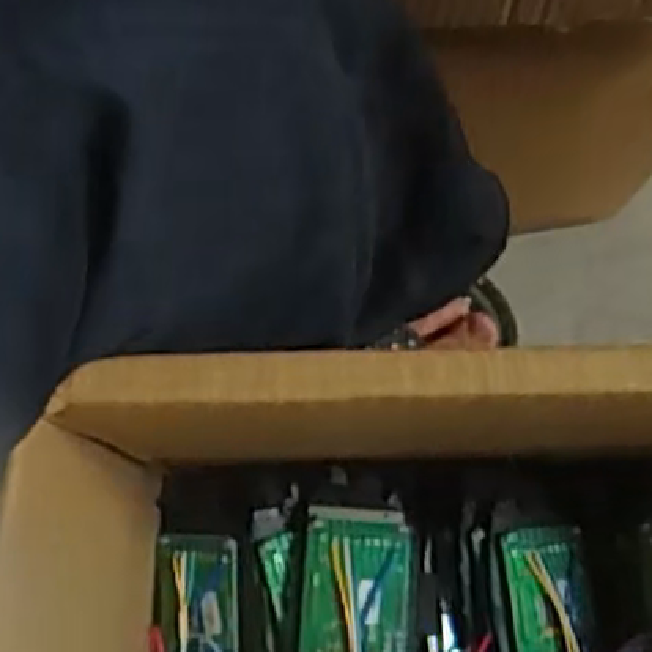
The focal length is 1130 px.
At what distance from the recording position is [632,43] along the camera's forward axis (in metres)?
0.458

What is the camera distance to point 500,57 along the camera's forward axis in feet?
1.508

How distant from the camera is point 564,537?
54.9cm

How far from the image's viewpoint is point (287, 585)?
554mm

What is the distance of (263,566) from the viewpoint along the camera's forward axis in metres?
0.560

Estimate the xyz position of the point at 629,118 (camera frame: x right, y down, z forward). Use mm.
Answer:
(147, -101, 549)

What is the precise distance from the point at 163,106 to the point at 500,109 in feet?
1.019

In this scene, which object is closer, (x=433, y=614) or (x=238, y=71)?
(x=238, y=71)

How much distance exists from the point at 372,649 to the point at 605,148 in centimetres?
27.5

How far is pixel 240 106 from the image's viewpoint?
0.257 meters

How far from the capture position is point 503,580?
0.530 m

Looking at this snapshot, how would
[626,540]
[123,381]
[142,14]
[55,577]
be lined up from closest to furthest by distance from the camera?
[142,14] → [123,381] → [55,577] → [626,540]

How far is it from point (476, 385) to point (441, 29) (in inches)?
7.59

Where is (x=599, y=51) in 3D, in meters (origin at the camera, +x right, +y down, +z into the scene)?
(0.112, -0.113, 0.462)

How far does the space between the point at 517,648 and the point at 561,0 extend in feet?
0.943

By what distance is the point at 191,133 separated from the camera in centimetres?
24.2

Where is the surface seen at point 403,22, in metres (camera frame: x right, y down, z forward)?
(0.029, -0.113, 0.418)

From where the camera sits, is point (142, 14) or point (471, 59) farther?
point (471, 59)

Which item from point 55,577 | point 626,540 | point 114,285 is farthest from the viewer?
point 626,540

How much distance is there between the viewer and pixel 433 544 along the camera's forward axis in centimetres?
55.6

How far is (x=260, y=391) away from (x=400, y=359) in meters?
0.036

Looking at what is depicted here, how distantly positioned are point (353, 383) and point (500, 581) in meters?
0.278

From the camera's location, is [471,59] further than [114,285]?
Yes
